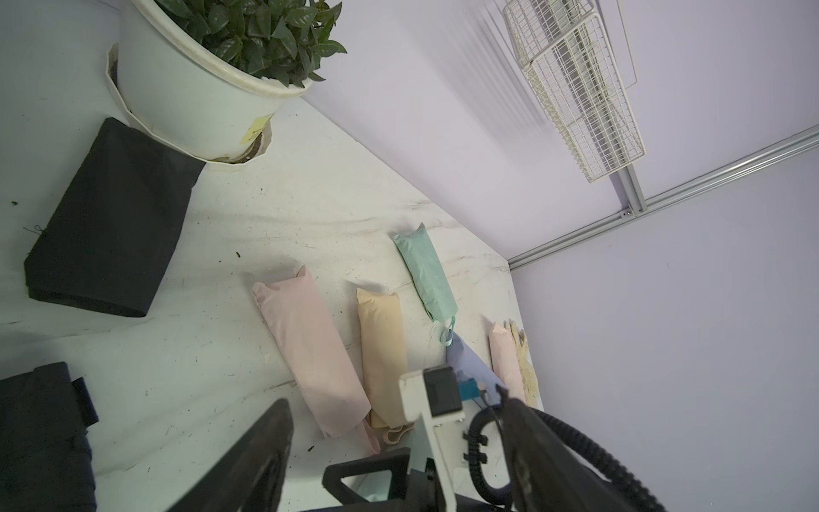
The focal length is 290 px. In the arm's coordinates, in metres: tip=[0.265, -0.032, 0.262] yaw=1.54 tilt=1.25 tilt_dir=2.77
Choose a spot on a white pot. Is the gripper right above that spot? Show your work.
White pot: pixel (197, 102)
Spot straight below the gripper: (183, 453)
Gap right in the picture ≈ -0.111 m, after correcting for the viewing angle (in raw pixels, the point is right of the landing spot)
Gap up in the picture ≈ 0.244 m
Picture right, in the arm's axes = (cos(yaw), sin(yaw)) = (cos(1.54), sin(1.54)) = (0.031, 1.000)
Picture up, in the arm's axes = (-sin(yaw), cos(yaw)) = (-1.000, 0.031)
Move = gap right × picture right + gap up × picture up = -0.111 × (0.031, 1.000) + 0.244 × (-1.000, 0.031) = (-0.247, -0.103) m
Goal = tip + move = (0.265, -0.032) + (-0.247, -0.103) = (0.018, -0.135) m
Length of the move = √((-0.247)² + (-0.103)²) = 0.268 m
Lined up (within 0.02 m)? 0.268 ≥ 0.02, so no
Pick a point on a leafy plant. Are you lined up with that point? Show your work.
Leafy plant: pixel (268, 38)
Spot straight below the gripper: (183, 453)
Gap right in the picture ≈ -0.088 m, after correcting for the viewing angle (in raw pixels, the point is right of the landing spot)
Gap up in the picture ≈ 0.256 m
Picture right, in the arm's axes = (cos(yaw), sin(yaw)) = (cos(1.54), sin(1.54)) = (0.031, 1.000)
Picture up, in the arm's axes = (-sin(yaw), cos(yaw)) = (-1.000, 0.031)
Move = gap right × picture right + gap up × picture up = -0.088 × (0.031, 1.000) + 0.256 × (-1.000, 0.031) = (-0.259, -0.080) m
Goal = tip + move = (0.265, -0.032) + (-0.259, -0.080) = (0.006, -0.112) m
Length of the move = √((-0.259)² + (-0.080)²) = 0.271 m
Lined up (within 0.02 m)? 0.271 ≥ 0.02, so no
